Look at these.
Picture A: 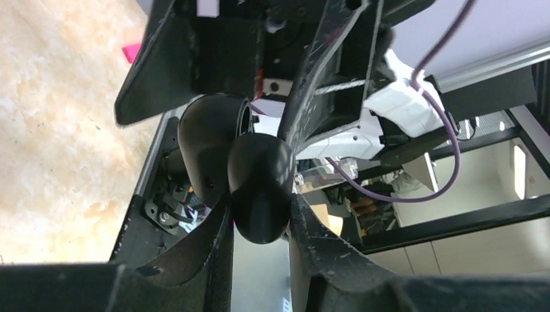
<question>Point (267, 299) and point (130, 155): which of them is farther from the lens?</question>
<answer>Point (267, 299), by depth.</answer>
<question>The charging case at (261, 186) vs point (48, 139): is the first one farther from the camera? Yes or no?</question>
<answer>no</answer>
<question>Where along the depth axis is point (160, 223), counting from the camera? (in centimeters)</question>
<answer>Somewhere near 48.0 cm.</answer>
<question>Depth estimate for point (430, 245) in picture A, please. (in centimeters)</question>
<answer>The depth is 420.0 cm.</answer>
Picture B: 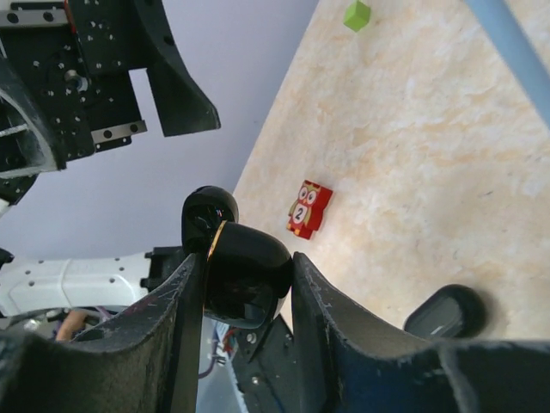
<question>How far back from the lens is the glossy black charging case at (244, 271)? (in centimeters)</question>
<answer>Looks like 12.6 cm.</answer>
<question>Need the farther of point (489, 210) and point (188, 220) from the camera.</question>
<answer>I'd go with point (489, 210).</answer>
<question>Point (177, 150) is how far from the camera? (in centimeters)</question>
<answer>It's roughly 75.3 cm from the lens.</answer>
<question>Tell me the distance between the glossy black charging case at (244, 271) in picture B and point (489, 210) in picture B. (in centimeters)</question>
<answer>23.4 cm or so.</answer>
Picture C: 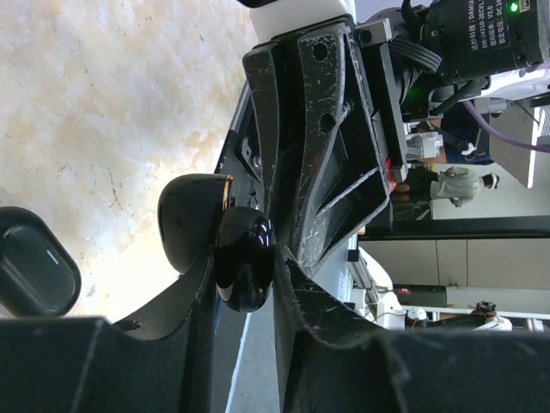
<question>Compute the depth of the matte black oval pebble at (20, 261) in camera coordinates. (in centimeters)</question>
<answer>The depth is 16.7 cm.</answer>
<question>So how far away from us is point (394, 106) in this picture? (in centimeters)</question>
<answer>Point (394, 106) sits about 20.4 cm away.</answer>
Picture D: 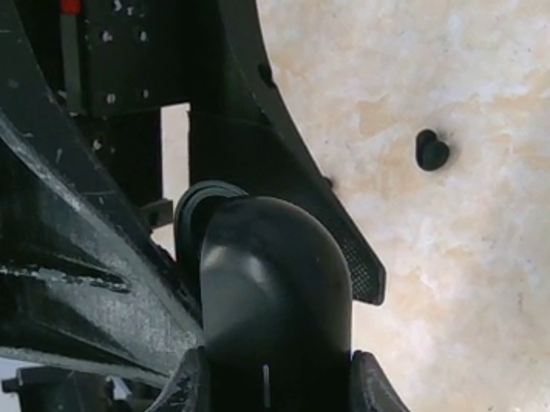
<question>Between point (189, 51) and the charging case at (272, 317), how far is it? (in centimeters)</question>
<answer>I'd say 12.6 cm.</answer>
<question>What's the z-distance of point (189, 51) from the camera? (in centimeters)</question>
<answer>Estimated at 22.3 cm.</answer>
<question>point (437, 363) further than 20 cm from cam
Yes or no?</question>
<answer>yes</answer>
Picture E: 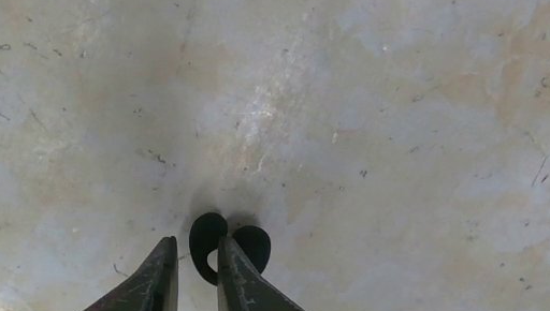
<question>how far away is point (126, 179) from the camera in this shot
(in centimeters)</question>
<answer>Roughly 14.3 cm from the viewpoint.</answer>
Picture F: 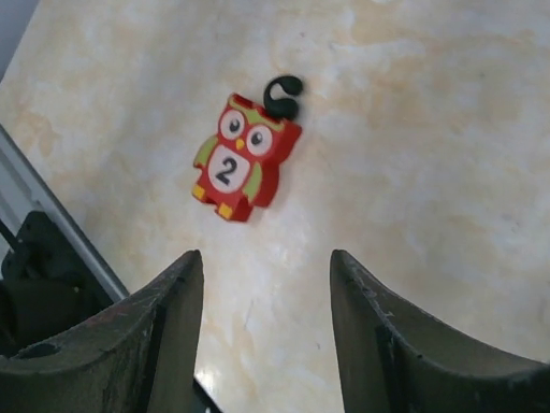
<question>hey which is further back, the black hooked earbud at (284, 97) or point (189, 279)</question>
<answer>The black hooked earbud at (284, 97) is deeper.</answer>
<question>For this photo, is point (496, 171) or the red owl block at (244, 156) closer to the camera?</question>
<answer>Point (496, 171).</answer>
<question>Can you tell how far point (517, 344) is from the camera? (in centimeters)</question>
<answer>About 21.1 cm.</answer>
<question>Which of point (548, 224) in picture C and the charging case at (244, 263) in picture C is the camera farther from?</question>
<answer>The farther one is point (548, 224) in picture C.</answer>
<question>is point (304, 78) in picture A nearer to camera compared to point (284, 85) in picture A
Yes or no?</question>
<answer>yes</answer>
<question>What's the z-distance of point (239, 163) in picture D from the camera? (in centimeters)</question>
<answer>22.0 cm, roughly.</answer>
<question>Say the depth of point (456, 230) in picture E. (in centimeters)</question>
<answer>Looks like 17.9 cm.</answer>
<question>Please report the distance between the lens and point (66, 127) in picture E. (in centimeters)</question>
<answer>Approximately 13.3 cm.</answer>
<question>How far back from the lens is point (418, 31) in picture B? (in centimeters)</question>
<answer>Approximately 42.3 cm.</answer>
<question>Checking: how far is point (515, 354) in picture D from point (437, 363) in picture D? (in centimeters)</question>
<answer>It's about 5.0 cm.</answer>
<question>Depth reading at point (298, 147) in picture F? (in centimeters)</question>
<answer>27.9 cm from the camera.</answer>
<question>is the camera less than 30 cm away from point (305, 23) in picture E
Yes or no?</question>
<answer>yes</answer>
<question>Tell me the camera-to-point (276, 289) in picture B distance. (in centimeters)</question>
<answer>Its depth is about 12.8 cm.</answer>
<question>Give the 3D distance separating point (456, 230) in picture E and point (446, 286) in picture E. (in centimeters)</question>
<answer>roughly 2.4 cm</answer>
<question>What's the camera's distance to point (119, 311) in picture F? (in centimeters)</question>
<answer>9.6 cm, roughly.</answer>
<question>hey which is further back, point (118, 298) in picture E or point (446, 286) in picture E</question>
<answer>The farther one is point (446, 286) in picture E.</answer>
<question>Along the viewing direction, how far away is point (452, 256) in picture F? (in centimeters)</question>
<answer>It's 22.8 cm away.</answer>
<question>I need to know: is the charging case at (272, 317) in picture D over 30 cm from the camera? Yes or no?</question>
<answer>no</answer>
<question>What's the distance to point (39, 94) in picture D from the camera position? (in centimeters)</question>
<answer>Close to 15.5 cm.</answer>
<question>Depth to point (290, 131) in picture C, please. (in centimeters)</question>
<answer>The depth is 20.2 cm.</answer>
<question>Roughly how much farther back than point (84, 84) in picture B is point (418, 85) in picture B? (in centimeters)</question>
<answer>Looks like 14.7 cm.</answer>
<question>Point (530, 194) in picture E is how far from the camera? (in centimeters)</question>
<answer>Approximately 18.1 cm.</answer>
